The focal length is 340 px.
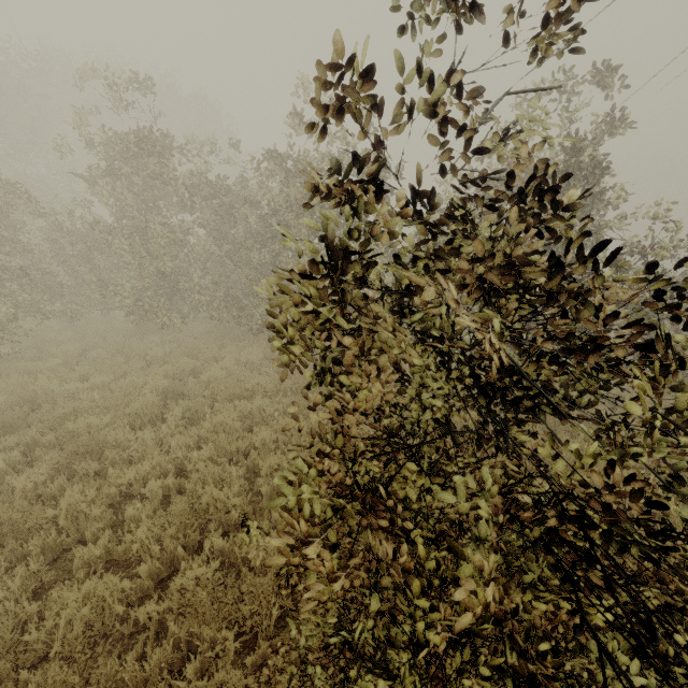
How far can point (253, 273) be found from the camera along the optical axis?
11.3 metres

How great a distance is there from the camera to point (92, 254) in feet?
35.1

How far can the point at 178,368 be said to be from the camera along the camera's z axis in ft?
31.7

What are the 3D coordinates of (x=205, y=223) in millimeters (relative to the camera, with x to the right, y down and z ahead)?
(-4329, -3790, 10781)

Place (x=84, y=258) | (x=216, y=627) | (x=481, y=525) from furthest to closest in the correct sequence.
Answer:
1. (x=84, y=258)
2. (x=216, y=627)
3. (x=481, y=525)

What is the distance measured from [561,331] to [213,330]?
12.8m

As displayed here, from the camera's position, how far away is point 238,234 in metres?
10.8

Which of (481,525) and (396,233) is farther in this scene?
(396,233)

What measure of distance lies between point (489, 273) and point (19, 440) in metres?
8.06

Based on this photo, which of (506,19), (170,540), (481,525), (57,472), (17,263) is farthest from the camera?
(17,263)

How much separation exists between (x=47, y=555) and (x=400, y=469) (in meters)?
5.29

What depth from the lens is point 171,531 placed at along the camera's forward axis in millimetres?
4309

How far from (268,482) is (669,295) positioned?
774 cm

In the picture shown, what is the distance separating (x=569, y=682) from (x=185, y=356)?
10200 mm

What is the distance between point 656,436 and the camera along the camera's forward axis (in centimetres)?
110

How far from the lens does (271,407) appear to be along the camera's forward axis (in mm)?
7695

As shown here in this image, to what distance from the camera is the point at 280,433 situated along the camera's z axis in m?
6.85

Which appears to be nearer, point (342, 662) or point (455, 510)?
point (455, 510)

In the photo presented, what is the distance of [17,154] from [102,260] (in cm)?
1153

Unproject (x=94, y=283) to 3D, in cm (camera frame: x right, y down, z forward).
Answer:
(-765, -186, 1053)

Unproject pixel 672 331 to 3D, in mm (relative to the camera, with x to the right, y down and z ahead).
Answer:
(8458, -318, 8859)

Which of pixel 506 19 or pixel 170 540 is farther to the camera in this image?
pixel 170 540

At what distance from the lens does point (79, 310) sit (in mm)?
11797
